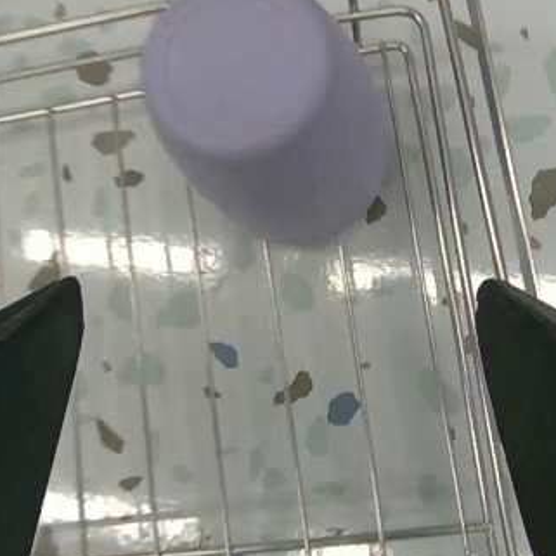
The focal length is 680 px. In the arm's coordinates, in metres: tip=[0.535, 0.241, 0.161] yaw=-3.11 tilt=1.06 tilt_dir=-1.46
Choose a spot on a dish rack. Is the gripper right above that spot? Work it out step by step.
Dish rack: at (279, 451)
Spot straight below the gripper: (333, 316)
Offset right in the image ~ -0.024 m
Offset up in the image ~ -0.057 m
Image right, in the arm's axes = (cos(yaw), sin(yaw)) = (cos(-3.11), sin(-3.11)) = (-1.000, -0.032)
Image up, in the arm's axes = (-sin(yaw), cos(yaw)) = (0.032, -1.000)
Move = offset right * image right + offset up * image up = -0.024 * (-1.000, -0.032) + (-0.057) * (0.032, -1.000) = (0.022, 0.058) m
Goal = tip + move = (0.535, 0.241) + (0.022, 0.058) = (0.557, 0.299) m
Distance to move = sqrt(0.022**2 + 0.058**2) = 0.062 m
Lined up (within 0.02 m)? 0.062 >= 0.02, so no
